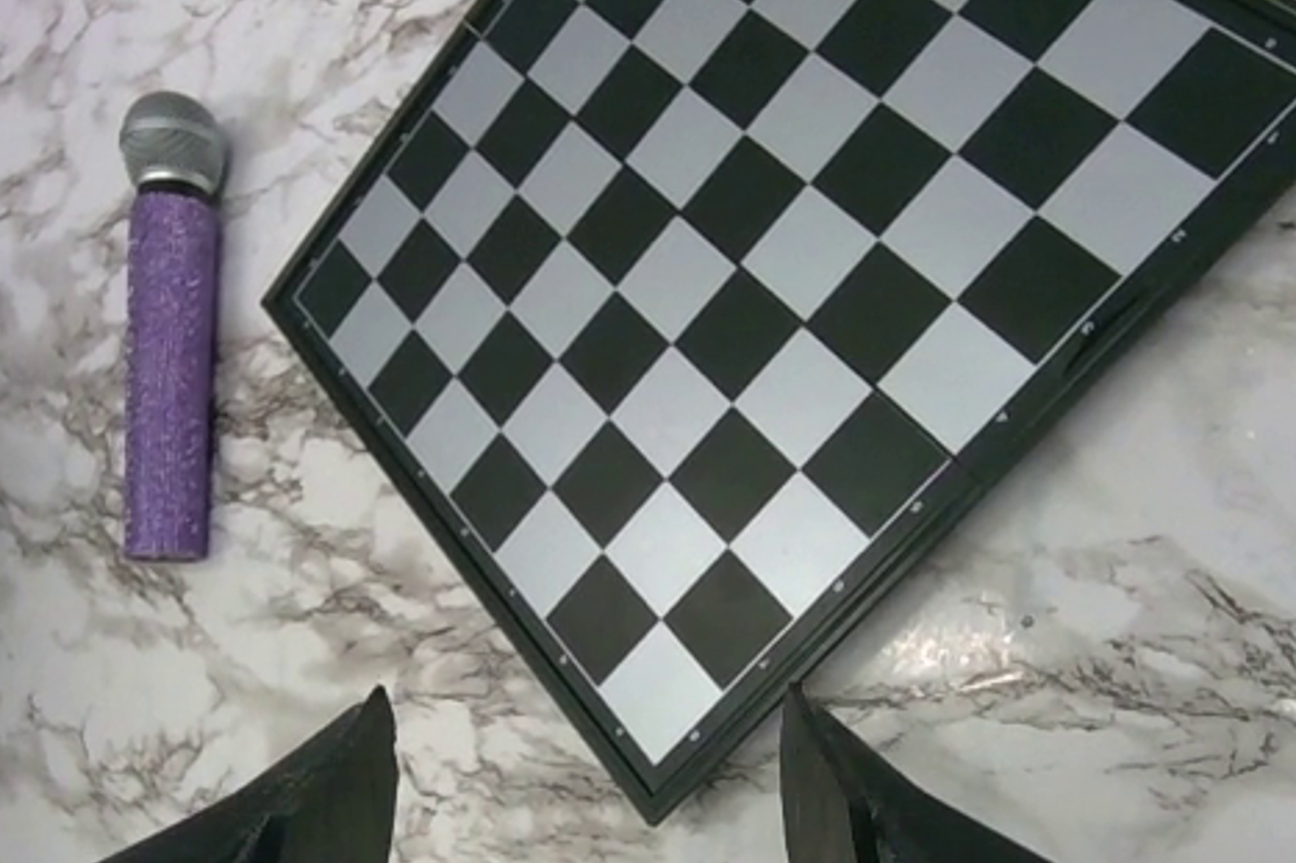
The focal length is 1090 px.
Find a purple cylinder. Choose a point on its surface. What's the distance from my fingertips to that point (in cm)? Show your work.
Where the fingertips would meet: pixel (587, 724), depth ≈ 14.9 cm
Purple cylinder: pixel (170, 359), depth ≈ 52.6 cm
Ahead = object depth − fingertip depth = 52.6 − 14.9 = 37.7 cm
Right of the fingertips ≈ -21.8 cm
Down from the fingertips ≈ -12.7 cm
Total distance = √(ahead² + right² + down²) = √(37.7² + (-21.8)² + (-12.7)²) = 45.4 cm
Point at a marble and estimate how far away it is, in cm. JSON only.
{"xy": [1128, 670], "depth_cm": 32.6}
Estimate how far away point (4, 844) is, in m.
0.593
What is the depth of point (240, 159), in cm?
57.0
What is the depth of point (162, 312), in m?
0.529
